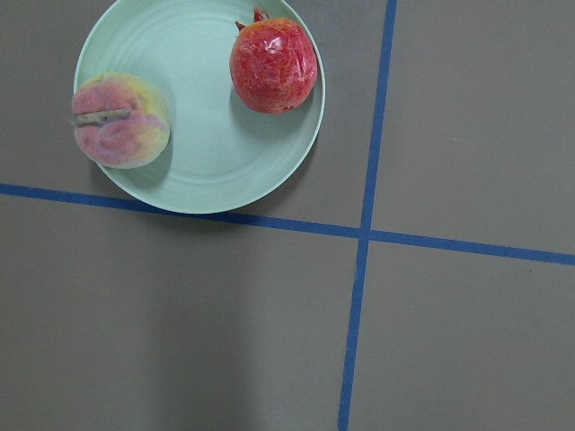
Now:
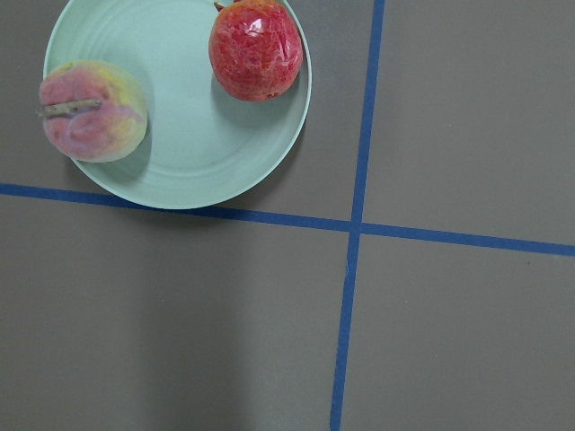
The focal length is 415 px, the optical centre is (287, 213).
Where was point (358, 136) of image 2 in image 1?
[367, 148]
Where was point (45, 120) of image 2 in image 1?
[76, 128]
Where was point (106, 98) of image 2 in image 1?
[134, 108]
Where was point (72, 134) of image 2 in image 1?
[101, 141]
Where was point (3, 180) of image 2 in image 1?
[31, 184]
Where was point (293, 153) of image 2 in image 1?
[306, 162]
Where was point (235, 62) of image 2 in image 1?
[255, 77]
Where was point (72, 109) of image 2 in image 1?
[102, 118]
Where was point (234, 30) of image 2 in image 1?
[254, 47]
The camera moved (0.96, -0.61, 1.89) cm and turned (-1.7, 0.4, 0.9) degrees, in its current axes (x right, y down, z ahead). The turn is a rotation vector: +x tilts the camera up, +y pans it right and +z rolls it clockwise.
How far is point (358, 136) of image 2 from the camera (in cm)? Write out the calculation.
Match in image 1: (367, 148)
Lens distortion: small
With the camera's turn undone = (367, 148) rotated by (1.7, -0.4, -0.9) degrees = (363, 134)
Disparity in x = 363 - 358 = 5 px, too small to triangulate
Estimated depth ~ 38.6 cm
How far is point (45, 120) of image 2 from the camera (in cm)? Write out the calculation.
Match in image 1: (76, 128)
Lens distortion: small
With the camera's turn undone = (76, 128) rotated by (1.7, -0.4, -0.9) degrees = (70, 118)
Disparity in x = 70 - 45 = 25 px
Pixels from centre = 70 - 287 = -217 px
Depth = (focal length * move right - pixels from centre * move ahead) / disparity = (415 * 0.96 - (-217) * 1.89) / 25 = (398.4 - (-410.13)) / 25 = 808.53 / 25 = 32.3 cm
